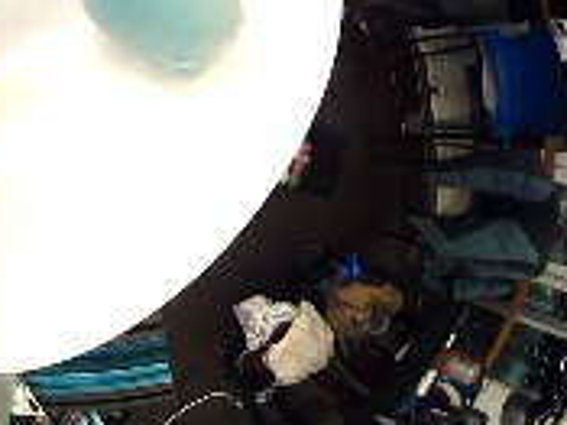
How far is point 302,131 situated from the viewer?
27.2 cm

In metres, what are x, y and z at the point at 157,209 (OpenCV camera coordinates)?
(-0.114, -0.002, 0.200)

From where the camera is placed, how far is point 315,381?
4.125 ft

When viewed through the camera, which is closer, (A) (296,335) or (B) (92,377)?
(B) (92,377)

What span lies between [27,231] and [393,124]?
6.264 ft

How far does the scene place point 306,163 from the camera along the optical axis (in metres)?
1.182

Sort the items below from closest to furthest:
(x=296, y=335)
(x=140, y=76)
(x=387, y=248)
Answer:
(x=140, y=76) < (x=296, y=335) < (x=387, y=248)

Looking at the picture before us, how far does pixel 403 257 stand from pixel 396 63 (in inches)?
62.30

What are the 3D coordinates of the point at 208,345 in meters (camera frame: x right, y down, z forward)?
(-0.360, 0.690, 1.116)

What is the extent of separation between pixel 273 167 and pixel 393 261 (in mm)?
1984

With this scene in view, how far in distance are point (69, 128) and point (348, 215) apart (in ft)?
4.783

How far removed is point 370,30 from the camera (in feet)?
4.400

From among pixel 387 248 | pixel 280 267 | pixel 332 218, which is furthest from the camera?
pixel 387 248

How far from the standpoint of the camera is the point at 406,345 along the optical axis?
201.1 centimetres

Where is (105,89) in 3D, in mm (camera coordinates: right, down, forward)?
(-148, -104, 152)

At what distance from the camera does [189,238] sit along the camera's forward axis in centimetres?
22.3

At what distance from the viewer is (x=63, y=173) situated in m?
0.148

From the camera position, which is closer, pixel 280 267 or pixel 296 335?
pixel 296 335

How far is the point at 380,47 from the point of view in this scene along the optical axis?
142.5 centimetres

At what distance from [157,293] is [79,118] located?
180mm

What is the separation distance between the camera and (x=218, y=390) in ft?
4.009

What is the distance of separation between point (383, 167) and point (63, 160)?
68.31 inches

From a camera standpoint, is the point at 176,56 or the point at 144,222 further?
the point at 144,222
